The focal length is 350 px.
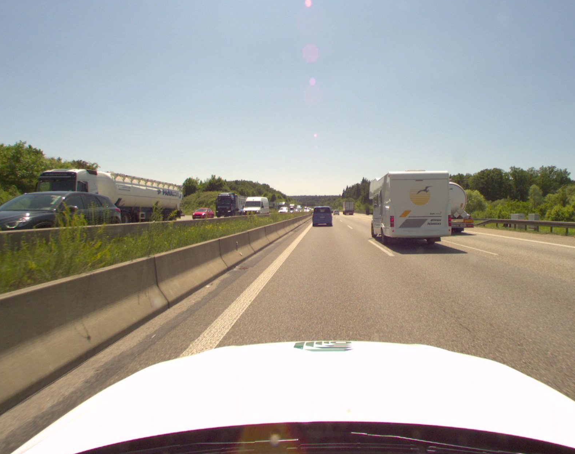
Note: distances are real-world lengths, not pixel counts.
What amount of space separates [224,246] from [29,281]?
580cm

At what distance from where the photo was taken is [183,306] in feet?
19.8

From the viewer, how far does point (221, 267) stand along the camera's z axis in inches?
350

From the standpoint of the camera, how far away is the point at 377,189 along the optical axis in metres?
16.2

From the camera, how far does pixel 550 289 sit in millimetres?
6039

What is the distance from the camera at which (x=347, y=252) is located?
12.2m

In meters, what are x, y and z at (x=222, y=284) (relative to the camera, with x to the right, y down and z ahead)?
(-1.31, 1.18, 7.58)

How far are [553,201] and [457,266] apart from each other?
66.9 m

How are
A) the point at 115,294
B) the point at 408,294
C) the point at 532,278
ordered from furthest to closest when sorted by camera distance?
the point at 532,278 → the point at 408,294 → the point at 115,294

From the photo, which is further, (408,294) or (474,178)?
(474,178)

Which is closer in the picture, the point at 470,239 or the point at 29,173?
the point at 470,239

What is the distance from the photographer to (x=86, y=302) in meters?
4.26

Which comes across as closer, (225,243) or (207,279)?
(207,279)

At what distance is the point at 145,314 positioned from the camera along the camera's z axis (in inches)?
204

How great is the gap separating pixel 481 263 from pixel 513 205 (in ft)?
239

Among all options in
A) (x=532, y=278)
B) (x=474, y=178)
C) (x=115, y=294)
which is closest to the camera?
(x=115, y=294)

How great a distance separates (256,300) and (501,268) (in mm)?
6127

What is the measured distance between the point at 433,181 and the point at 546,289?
20.2ft

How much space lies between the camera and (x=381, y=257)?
10772 millimetres

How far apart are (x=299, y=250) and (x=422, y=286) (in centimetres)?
715

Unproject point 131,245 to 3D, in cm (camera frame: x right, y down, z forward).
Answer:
(-275, 31, 662)

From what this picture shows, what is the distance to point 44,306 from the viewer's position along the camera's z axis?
3.71m

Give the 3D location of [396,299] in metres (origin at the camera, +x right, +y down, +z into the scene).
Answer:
(1.87, 1.20, 5.92)
